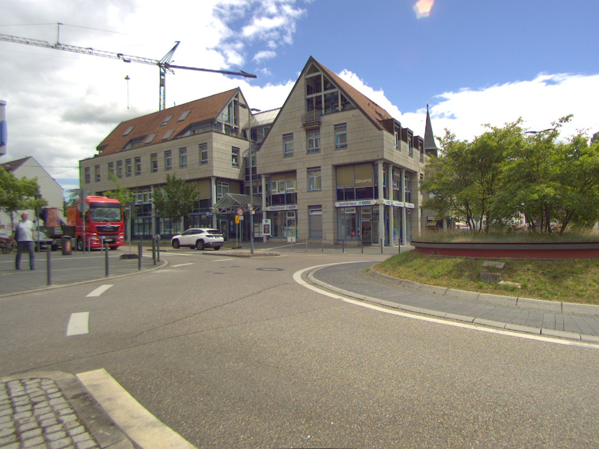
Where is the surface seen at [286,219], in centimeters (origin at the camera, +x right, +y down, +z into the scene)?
(-127, -43, 3634)

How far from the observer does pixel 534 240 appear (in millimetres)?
9336

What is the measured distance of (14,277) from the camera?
33.1 feet

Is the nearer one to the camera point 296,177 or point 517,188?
point 517,188

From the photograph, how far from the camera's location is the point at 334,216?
108 ft

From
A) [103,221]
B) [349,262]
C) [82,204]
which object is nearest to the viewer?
[349,262]

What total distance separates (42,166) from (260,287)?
3022 inches

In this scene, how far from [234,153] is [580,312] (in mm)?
39784

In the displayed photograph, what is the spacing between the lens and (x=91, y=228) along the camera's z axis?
87.5 feet

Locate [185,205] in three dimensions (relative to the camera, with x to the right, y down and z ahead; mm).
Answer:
(-11101, -1817, 36600)

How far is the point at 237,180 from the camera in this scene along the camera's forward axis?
4165 cm

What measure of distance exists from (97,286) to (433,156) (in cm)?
1181

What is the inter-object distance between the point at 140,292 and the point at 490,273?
8.16m

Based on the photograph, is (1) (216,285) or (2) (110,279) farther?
(2) (110,279)

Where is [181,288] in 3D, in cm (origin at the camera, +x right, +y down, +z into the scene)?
(-273, 142, 868)

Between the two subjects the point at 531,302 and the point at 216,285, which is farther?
the point at 216,285

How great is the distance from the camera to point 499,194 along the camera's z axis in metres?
10.3

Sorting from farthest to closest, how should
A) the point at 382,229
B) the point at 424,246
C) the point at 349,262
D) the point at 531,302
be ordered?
1. the point at 382,229
2. the point at 349,262
3. the point at 424,246
4. the point at 531,302

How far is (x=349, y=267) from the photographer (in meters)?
13.5

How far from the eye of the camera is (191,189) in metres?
35.8

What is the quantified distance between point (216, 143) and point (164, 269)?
91.9 feet

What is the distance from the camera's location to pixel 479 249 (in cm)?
1006

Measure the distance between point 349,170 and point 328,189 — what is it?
8.08ft
